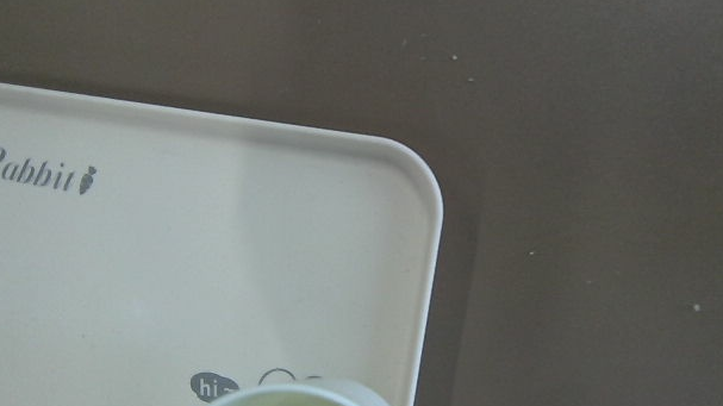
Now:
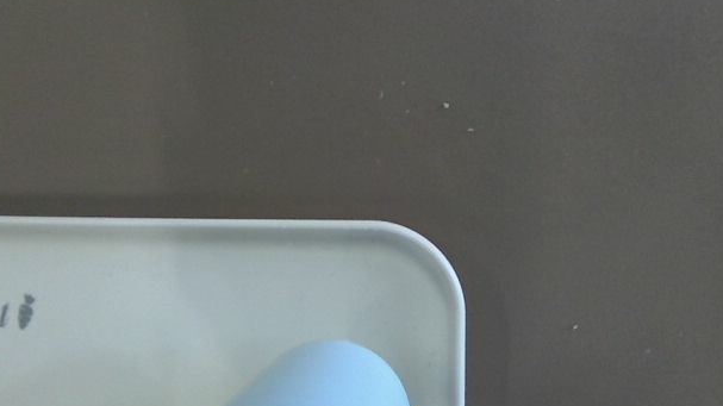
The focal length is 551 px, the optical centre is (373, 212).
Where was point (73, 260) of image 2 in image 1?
[134, 142]
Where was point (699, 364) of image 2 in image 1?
[628, 298]
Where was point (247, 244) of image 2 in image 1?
[276, 148]
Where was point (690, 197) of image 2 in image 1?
[638, 157]
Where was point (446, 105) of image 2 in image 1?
[454, 57]
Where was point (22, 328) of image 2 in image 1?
[81, 193]
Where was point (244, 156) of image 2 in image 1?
[287, 77]
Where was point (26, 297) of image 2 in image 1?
[90, 168]
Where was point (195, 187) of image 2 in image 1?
[244, 97]
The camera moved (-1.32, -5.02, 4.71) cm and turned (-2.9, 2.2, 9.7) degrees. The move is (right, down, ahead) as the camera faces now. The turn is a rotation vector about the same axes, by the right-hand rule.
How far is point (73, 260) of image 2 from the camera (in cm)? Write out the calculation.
In image 1: (134, 142)
Lens distortion: small
Corrected for the turn = (134, 142) rotated by (2.9, -2.2, -9.7) degrees = (96, 156)
Disparity in y = 156 − 260 = -104 px
Pixels from centre = 156 − 212 = -56 px
Depth = (focal length × move down − pixels from centre × move ahead) ÷ disparity = (551 × (-5.02) − (-56) × 4.71) ÷ (-104) = (-2766.02 − (-263.76)) ÷ (-104) = -2502.26 ÷ (-104) = 24.1 cm
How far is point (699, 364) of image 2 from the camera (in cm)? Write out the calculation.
In image 1: (628, 298)
Lens distortion: small
Corrected for the turn = (628, 298) rotated by (2.9, -2.2, -9.7) degrees = (610, 227)
Disparity in y = 227 − 364 = -137 px
Pixels from centre = 227 − 212 = 15 px
Depth = (focal length × move down − pixels from centre × move ahead) ÷ disparity = (551 × (-5.02) − 15 × 4.71) ÷ (-137) = (-2766.02 − 70.65) ÷ (-137) = -2836.67 ÷ (-137) = 20.7 cm
